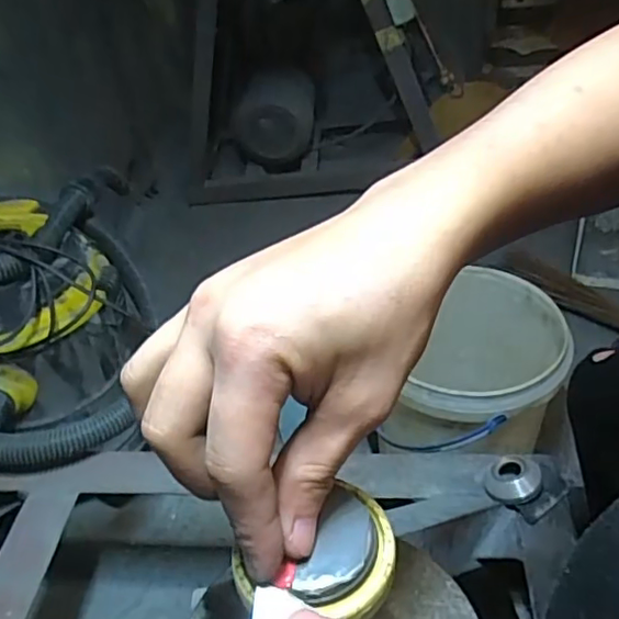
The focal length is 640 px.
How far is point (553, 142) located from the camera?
0.25 m

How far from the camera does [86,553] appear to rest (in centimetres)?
94.1

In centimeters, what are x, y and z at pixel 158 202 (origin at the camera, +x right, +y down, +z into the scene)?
(-40.5, -28.7, 172.1)

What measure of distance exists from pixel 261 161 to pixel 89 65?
1.513 feet

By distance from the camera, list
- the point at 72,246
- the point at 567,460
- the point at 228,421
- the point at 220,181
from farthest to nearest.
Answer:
the point at 220,181 → the point at 567,460 → the point at 72,246 → the point at 228,421

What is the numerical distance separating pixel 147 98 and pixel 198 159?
208 mm

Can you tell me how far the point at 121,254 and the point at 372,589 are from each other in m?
0.82

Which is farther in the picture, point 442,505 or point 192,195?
point 192,195

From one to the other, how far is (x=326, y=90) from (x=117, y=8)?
55.5cm

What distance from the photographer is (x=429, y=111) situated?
1.62m

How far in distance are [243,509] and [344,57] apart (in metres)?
1.62

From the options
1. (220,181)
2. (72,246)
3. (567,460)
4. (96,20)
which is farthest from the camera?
(220,181)

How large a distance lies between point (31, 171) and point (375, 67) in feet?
3.08

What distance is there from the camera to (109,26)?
143.2 centimetres

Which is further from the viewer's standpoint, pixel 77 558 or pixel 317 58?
pixel 317 58

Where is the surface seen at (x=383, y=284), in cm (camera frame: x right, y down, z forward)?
(2.4, -0.8, 20.7)

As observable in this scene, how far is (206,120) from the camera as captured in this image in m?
1.67

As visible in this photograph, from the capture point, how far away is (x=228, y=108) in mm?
1654

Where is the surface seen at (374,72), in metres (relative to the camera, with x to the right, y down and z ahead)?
(0.173, -0.627, 1.701)

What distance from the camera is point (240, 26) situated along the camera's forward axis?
146.8 cm

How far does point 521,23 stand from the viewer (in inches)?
85.92

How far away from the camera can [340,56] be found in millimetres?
1649

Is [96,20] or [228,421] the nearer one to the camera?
[228,421]
